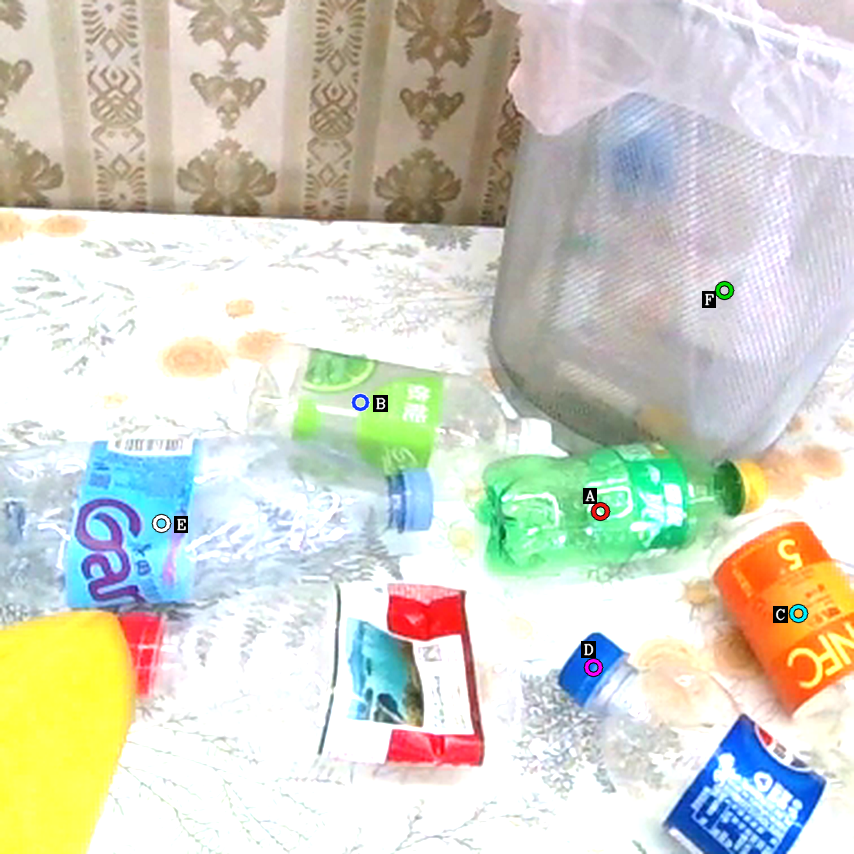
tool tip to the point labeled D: 309mm
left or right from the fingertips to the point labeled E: Left
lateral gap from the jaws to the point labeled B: Left by 101mm
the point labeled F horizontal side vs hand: Right
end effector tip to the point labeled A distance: 356mm
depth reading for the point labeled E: 382mm
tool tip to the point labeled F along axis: 331mm
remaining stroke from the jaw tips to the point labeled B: 321mm
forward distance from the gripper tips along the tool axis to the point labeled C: 243mm
